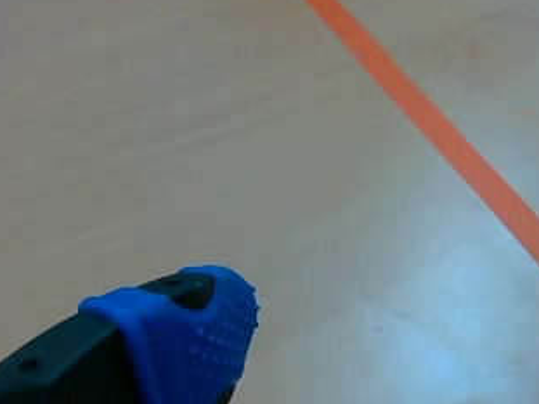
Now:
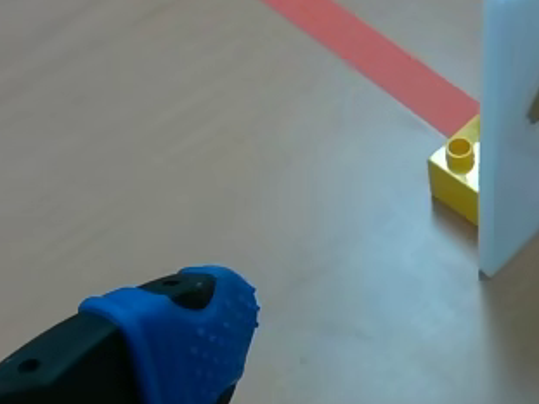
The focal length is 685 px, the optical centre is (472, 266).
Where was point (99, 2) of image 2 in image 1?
[298, 88]
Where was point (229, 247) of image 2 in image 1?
[350, 254]
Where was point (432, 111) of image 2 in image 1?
[492, 198]
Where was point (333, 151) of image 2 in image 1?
[425, 210]
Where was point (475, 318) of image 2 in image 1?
[490, 327]
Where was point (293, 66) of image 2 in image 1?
[411, 152]
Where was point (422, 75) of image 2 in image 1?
[491, 174]
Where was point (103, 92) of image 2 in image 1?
[290, 145]
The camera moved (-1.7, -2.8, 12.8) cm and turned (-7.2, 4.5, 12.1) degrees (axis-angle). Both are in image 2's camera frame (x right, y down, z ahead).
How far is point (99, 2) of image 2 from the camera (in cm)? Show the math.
In image 1: (298, 88)
Lens distortion: small
With the camera's turn undone = (298, 88) rotated by (7.2, -4.5, -12.1) degrees = (186, 37)
Parallax in x = 186 - 99 = 87 px
Pixels from centre = 186 - 472 = -286 px
Depth = (focal length * move right - pixels from centre * move ahead) / parallax = (685 * (-1.7) - (-286) * 12.8) / 87 = (-1164.5 - (-3660.8)) / 87 = 2496.3 / 87 = 28.7 cm
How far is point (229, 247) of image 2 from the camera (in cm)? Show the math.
In image 1: (350, 254)
Lens distortion: small
With the camera's turn undone = (350, 254) rotated by (7.2, -4.5, -12.1) degrees = (284, 199)
Parallax in x = 284 - 229 = 55 px
Pixels from centre = 284 - 472 = -188 px
Depth = (focal length * move right - pixels from centre * move ahead) / parallax = (685 * (-1.7) - (-188) * 12.8) / 55 = (-1164.5 - (-2406.4)) / 55 = 1241.9 / 55 = 22.6 cm
